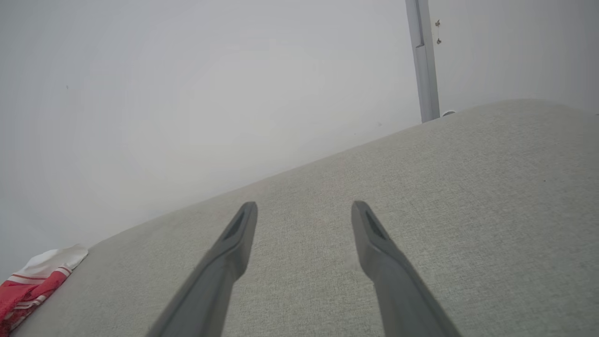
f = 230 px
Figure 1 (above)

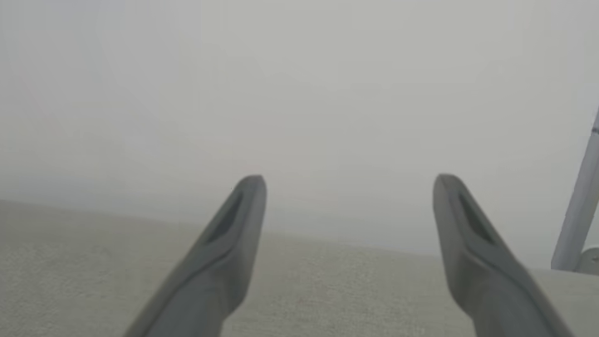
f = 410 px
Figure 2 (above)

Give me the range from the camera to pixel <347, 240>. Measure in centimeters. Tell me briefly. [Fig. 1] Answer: Pixel <347, 240> sits 24.8cm from the camera.
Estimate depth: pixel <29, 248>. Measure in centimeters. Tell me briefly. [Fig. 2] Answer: The range from the camera to pixel <29, 248> is 43.6cm.
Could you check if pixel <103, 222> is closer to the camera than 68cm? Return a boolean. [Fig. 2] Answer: True
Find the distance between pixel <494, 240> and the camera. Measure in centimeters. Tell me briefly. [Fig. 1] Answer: The camera is separated from pixel <494, 240> by 19.2cm.
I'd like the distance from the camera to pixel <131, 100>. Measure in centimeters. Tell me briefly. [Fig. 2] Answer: From the lens, pixel <131, 100> is about 58.2cm away.
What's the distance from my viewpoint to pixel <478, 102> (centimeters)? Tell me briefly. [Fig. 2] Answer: Measured from the camera, pixel <478, 102> is 48.7cm away.
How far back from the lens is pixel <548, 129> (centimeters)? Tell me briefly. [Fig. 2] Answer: The camera sees pixel <548, 129> at a depth of 48.4cm.
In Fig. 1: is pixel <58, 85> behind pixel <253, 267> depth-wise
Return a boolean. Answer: True
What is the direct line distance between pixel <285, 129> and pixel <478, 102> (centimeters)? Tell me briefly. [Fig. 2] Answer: The real-world distance between pixel <285, 129> and pixel <478, 102> is approximately 25.2cm.
